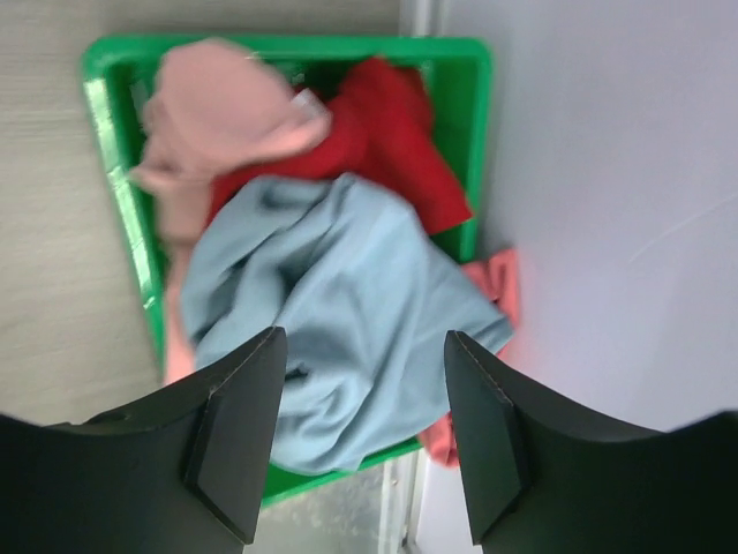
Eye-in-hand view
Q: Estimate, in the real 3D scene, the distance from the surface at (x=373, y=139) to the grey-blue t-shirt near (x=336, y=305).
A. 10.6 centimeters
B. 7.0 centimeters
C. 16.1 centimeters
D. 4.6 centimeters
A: A
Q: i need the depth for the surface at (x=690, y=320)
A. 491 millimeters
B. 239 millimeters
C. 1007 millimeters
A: B
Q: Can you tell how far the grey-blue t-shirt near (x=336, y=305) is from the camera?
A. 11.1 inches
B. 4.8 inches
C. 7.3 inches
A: A
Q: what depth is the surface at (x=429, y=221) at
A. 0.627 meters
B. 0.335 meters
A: B
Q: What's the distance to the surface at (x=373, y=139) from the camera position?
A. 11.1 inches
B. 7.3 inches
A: A
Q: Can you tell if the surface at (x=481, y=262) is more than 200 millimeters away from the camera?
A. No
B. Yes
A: B
